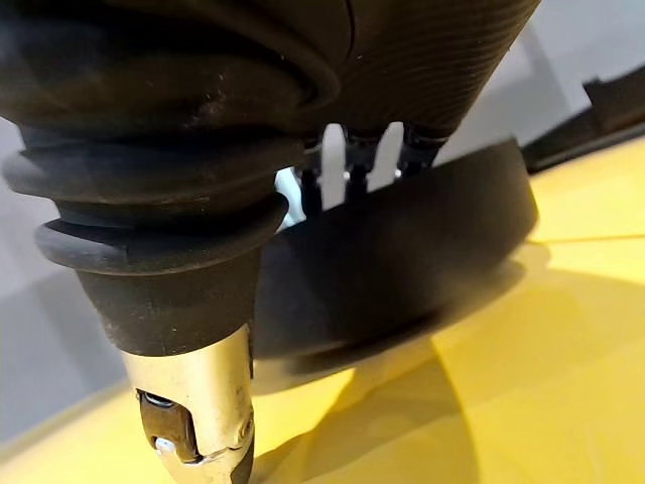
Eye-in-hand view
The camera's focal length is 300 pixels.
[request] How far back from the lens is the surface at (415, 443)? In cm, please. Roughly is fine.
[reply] Around 11 cm
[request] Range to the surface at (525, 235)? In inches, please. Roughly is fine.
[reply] Around 6 in
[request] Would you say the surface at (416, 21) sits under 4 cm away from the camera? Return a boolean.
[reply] False
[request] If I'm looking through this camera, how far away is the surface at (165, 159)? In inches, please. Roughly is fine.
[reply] Around 2 in
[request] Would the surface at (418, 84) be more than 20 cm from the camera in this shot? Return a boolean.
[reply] False
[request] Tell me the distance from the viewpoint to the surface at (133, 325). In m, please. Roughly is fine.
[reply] Around 0.06 m
